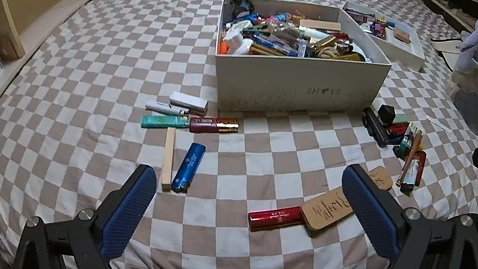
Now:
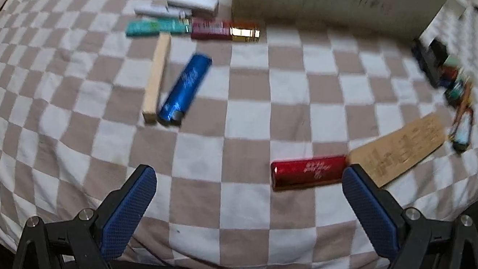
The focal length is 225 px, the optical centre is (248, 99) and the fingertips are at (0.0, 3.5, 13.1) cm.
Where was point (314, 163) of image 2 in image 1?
[277, 212]
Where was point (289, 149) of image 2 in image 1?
[260, 204]
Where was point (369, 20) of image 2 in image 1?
[323, 103]
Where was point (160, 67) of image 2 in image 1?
[170, 153]
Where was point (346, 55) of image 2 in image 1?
[304, 135]
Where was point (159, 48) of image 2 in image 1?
[168, 138]
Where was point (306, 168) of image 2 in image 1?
[272, 215]
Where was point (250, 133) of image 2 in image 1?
[233, 196]
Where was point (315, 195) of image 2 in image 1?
[280, 233]
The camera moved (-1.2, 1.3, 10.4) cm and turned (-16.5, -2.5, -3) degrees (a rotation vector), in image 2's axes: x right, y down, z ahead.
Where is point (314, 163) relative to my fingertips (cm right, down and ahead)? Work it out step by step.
In image 1: (277, 212)
Lens distortion: noticeable, but triangulation still works here
Without the rotation = (277, 212) rotated by (16.5, 2.5, 3) degrees = (280, 141)
Disparity in x = 280 - 314 = -34 px
Pixels from centre = 280 - 248 = 32 px
Depth = (focal length * move right - pixels from centre * move ahead) / disparity = (225 * (-1.2) - 32 * 10.4) / (-34) = (-270 - 332.8) / (-34) = -602.8 / (-34) = 17.7 cm
Right of the camera: about 5.5 cm
Down from the camera: about 5.3 cm
From the fingertips = (right, down, depth) - fingertips = (5.5, 5.3, 17.7) - (0.0, 3.5, 13.1) = (5.5, 1.8, 4.6) cm
If I closed now, would that point be between the fingertips? no
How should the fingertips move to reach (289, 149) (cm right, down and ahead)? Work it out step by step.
In image 1: (260, 204)
Lens distortion: small
Without the rotation = (260, 204) rotated by (16.5, 2.5, 3) degrees = (265, 134)
Disparity in x = 265 - 289 = -24 px
Pixels from centre = 265 - 248 = 17 px
Depth = (focal length * move right - pixels from centre * move ahead) / disparity = (225 * (-1.2) - 17 * 10.4) / (-24) = (-270 - 176.8) / (-24) = -446.8 / (-24) = 18.6 cm
Right of the camera = (x - centre x) * depth / focal length = (289 - 248) * 18.6 / 225 = 3.4 cm
Down from the camera = (y - centre y) * depth / focal length = (149 - 99) * 18.6 / 225 = 4.1 cm
From the fingertips = (right, down, depth) - fingertips = (3.4, 4.1, 18.6) - (0.0, 3.5, 13.1) = (3.4, 0.6, 5.5) cm
If I closed now, would that point be between the fingertips? no
